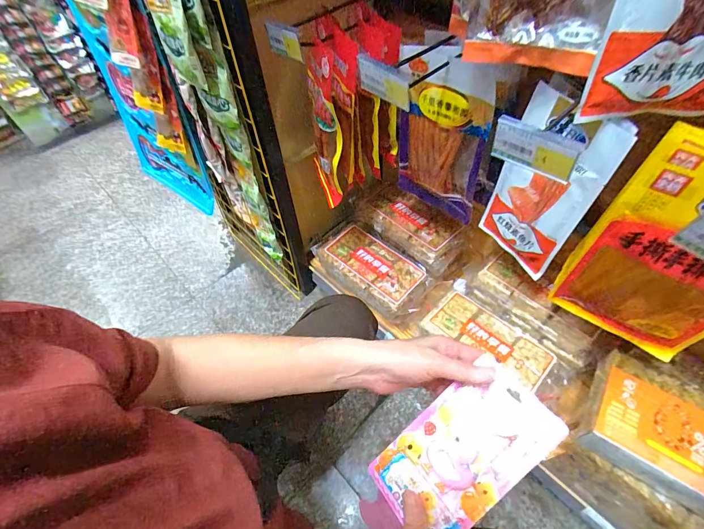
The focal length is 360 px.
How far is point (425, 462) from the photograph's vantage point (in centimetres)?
35.4

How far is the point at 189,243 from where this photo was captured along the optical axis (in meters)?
1.280

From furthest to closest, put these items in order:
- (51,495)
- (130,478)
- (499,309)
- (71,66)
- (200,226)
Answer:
(71,66) > (200,226) > (499,309) > (130,478) > (51,495)

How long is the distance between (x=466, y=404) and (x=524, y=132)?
10.79 inches

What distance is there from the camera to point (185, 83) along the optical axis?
1.902 feet

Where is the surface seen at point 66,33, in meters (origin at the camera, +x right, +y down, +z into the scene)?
(-1.281, -1.035, 1.607)

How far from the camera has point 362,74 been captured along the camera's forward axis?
445 mm

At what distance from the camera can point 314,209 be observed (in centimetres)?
97.3

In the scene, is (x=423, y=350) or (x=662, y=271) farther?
(x=662, y=271)

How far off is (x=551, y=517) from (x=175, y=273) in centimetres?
119.7

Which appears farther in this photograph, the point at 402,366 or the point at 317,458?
the point at 317,458

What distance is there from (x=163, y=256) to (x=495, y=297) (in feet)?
3.566

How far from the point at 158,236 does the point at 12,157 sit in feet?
4.116

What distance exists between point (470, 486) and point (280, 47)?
0.619 m

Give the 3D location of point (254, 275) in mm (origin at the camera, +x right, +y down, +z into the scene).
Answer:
(-318, 36, 1168)

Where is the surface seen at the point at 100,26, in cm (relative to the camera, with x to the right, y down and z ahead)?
(-53.1, -50.3, 75.8)

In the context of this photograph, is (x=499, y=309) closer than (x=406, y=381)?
No

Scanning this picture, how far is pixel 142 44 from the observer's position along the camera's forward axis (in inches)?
24.36

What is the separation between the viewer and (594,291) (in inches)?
20.26

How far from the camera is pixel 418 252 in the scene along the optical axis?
2.717 ft

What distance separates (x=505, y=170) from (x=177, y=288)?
1.016 m

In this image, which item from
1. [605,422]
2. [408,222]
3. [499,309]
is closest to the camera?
[605,422]

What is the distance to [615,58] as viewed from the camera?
0.353 metres
